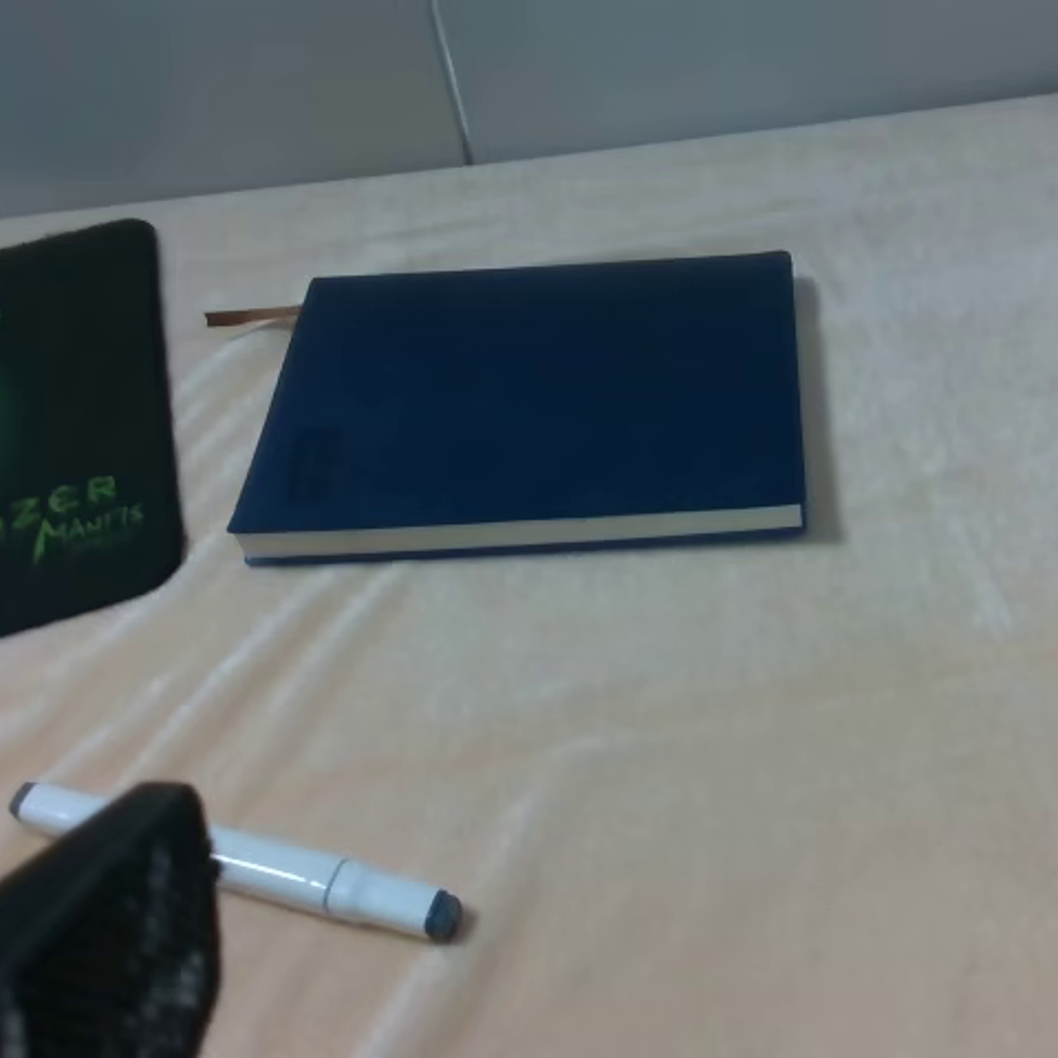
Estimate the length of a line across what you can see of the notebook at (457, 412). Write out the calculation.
Real span ≈ 20.9 cm
Endpoints: (266, 423), (798, 393)
Span in the image = √((798 − 266)² + (423 − 393)²) = 533 px
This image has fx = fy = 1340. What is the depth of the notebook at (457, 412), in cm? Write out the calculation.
Depth = focal length × real span ÷ span in the image = 1340 × 20.9 ÷ 533 = 52.5 cm
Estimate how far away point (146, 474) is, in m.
0.538
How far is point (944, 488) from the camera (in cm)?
49.8
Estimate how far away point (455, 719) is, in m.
0.443
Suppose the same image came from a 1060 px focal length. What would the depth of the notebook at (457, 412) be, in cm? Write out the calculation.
Depth = focal length × real span ÷ span in the image = 1060 × 20.9 ÷ 533 = 41.6 cm
